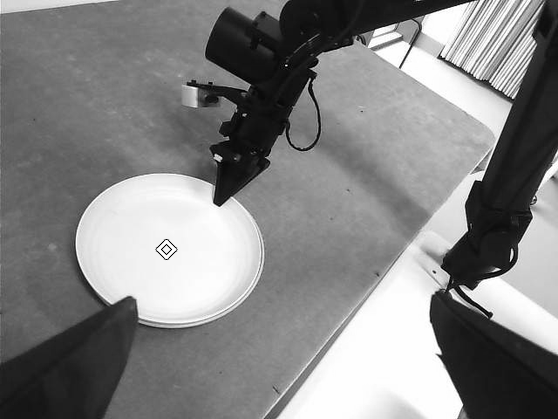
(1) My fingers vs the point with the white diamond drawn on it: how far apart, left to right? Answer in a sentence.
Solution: The side-to-side move that centers the gripper on the point with the white diamond drawn on it is 14.5 centimeters to the left.
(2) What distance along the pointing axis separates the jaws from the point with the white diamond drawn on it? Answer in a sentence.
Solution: The forward distance from the fingertips along the gripper's axis to the point with the white diamond drawn on it is 32.5 centimeters.
